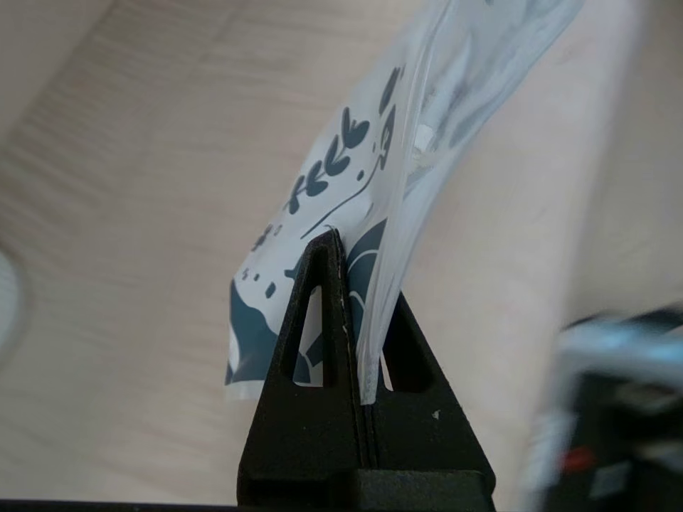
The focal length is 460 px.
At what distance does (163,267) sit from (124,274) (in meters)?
0.02

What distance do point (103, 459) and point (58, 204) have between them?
157 millimetres

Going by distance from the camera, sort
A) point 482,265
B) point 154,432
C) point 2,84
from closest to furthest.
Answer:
1. point 154,432
2. point 482,265
3. point 2,84

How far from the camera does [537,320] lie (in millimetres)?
236

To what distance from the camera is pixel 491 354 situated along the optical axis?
0.23 metres

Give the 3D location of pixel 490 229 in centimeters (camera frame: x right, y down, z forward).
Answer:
(7.9, -1.4, 25.4)

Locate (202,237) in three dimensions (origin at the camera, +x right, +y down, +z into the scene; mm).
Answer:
(-79, -10, 255)

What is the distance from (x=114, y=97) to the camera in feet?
0.99

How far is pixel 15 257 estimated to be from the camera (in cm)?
26.0

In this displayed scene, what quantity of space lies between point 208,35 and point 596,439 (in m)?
0.33

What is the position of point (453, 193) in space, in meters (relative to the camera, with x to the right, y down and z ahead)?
(0.061, -0.035, 0.263)

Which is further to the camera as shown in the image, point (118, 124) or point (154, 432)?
point (118, 124)

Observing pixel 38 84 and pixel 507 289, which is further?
pixel 38 84

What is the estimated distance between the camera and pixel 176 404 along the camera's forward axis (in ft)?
0.70

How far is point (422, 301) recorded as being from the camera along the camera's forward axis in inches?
9.27

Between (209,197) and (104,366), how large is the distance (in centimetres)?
10.9

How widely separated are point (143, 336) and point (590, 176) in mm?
258

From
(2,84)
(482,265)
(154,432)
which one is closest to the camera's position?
(154,432)

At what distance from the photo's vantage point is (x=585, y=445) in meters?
0.21

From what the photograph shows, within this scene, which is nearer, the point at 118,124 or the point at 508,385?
the point at 508,385

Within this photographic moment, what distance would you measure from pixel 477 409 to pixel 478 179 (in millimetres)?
125

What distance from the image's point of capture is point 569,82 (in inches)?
11.17

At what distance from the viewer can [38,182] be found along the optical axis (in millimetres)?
279
